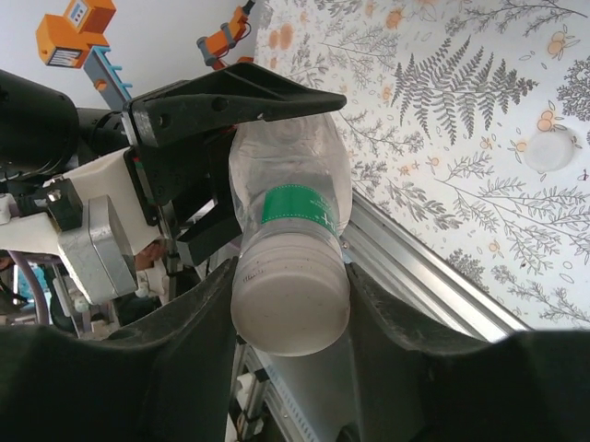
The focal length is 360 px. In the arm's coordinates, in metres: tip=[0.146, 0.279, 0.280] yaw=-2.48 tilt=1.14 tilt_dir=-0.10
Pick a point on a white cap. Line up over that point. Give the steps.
White cap: at (288, 308)
Spot straight below the gripper: (572, 210)
Gap right in the picture ≈ 0.029 m, after correcting for the viewing angle (in raw pixels, the point is left of the landing spot)
Gap up in the picture ≈ -0.002 m
Picture right, in the arm's axes = (cos(yaw), sin(yaw)) = (cos(-2.48), sin(-2.48)) = (-0.789, -0.614)
Picture up, in the arm's axes = (-sin(yaw), cos(yaw)) = (0.614, -0.789)
Move = gap right × picture right + gap up × picture up = 0.029 × (-0.789, -0.614) + (-0.002) × (0.614, -0.789) = (-0.024, -0.016) m
New position = tip + move = (0.146, 0.279) + (-0.024, -0.016) = (0.122, 0.263) m
Length of the move = √((-0.024)² + (-0.016)²) = 0.029 m
Lined up before the move (within 0.02 m)? 0.029 ≥ 0.02, so no
